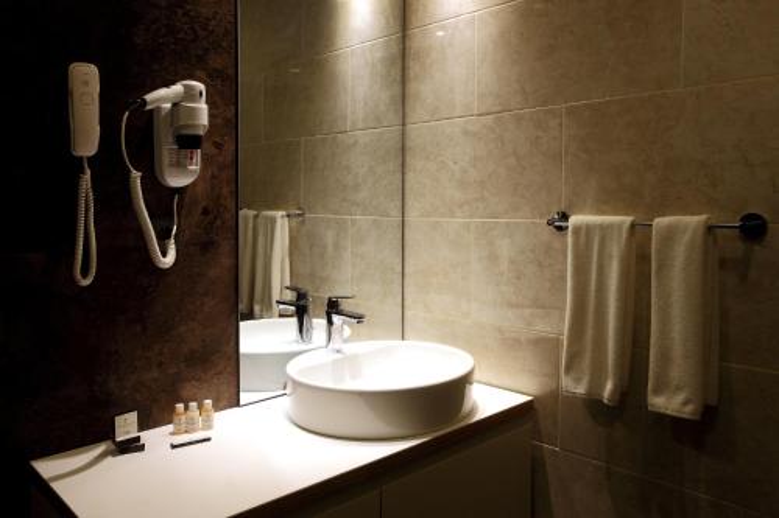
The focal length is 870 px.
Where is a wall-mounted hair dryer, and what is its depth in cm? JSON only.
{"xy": [170, 153], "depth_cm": 197.9}
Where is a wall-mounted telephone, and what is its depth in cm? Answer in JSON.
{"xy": [84, 150], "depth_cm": 180.1}
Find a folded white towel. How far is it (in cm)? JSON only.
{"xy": [683, 318], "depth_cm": 195.2}
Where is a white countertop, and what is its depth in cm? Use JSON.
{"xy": [223, 464], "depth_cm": 184.0}
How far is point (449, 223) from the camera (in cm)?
254.5
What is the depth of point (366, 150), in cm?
261.4
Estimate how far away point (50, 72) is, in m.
1.829
